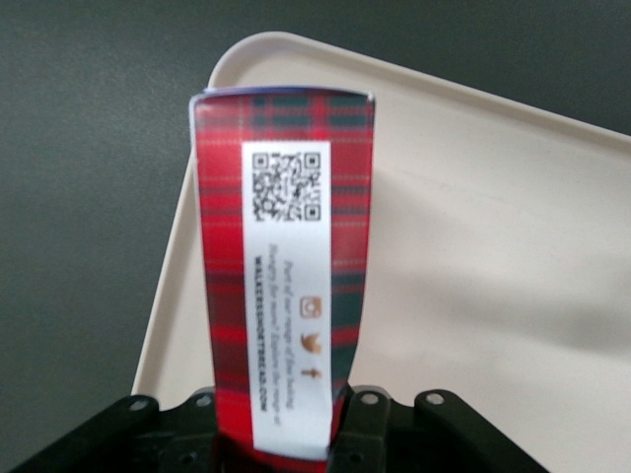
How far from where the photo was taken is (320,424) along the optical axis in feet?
0.316

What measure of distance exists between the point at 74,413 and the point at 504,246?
259 mm

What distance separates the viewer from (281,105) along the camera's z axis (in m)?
0.085

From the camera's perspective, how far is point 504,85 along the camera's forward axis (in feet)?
0.681

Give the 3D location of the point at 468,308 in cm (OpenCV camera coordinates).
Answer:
(8.5, 3.8, 21.4)

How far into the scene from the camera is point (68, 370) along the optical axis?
0.698 ft

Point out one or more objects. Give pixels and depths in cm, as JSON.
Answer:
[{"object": "tray", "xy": [474, 246], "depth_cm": 21.2}, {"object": "red cookie box", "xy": [286, 296], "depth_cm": 9.4}]

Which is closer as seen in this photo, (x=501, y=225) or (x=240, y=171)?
(x=240, y=171)

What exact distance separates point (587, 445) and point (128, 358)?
0.268 metres

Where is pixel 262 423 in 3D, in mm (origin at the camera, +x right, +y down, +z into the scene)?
(-14, 46, 97)

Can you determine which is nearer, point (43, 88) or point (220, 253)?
point (220, 253)

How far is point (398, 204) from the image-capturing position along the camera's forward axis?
0.210 meters

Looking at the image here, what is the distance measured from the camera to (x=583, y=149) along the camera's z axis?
211mm

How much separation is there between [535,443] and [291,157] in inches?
9.16

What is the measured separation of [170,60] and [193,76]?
0.049ft

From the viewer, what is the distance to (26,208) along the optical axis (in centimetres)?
20.6

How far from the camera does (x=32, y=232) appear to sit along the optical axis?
20.7 centimetres
